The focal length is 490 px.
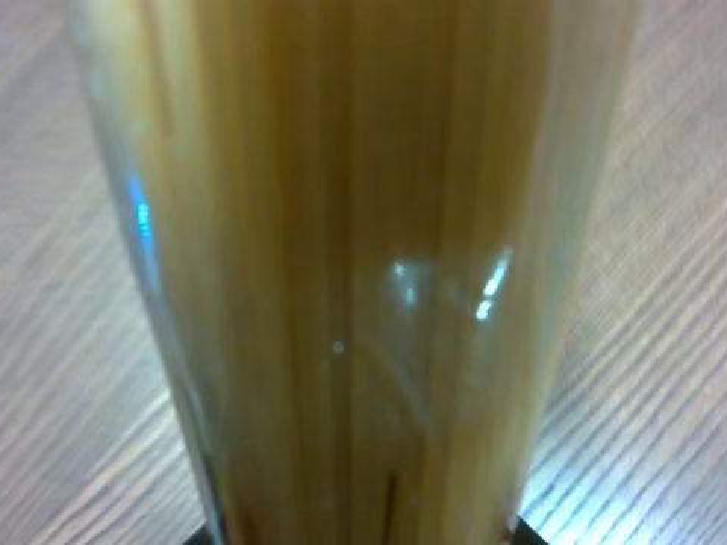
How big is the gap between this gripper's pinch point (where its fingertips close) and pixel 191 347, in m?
0.207

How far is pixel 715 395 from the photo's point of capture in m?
0.267

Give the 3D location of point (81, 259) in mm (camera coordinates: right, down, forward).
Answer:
(-168, -8, 291)

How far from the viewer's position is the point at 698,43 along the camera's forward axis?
28.4cm

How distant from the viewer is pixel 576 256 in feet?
0.914

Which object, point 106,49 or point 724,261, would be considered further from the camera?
point 106,49

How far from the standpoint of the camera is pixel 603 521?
0.868 feet

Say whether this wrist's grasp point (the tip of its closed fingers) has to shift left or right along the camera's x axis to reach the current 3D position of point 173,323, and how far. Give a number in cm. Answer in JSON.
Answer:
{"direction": "left", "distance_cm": 10.9}

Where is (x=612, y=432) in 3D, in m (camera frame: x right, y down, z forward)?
(0.137, 0.088, 0.268)

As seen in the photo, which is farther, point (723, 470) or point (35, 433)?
point (35, 433)

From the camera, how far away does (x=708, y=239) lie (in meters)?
0.274

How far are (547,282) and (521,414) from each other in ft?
0.250

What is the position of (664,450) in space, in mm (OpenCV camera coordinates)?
(164, 97, 266)

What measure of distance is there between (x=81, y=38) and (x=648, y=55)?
0.345 meters

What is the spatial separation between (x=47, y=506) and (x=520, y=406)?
276 mm

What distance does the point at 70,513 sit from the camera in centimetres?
27.9

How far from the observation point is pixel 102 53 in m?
0.296

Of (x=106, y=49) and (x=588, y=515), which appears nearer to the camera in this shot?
(x=588, y=515)

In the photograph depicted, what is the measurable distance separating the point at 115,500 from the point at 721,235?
37.5cm

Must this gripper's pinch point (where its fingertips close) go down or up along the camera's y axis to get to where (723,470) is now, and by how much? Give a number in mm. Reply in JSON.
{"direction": "down", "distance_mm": 73}

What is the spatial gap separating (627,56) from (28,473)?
0.425m

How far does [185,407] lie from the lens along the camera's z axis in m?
0.283

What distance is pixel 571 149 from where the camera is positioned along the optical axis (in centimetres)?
28.1

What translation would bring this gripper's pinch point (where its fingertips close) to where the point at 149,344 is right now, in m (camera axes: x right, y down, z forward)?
(-0.124, 0.007, 0.190)

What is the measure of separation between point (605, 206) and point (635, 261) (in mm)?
35
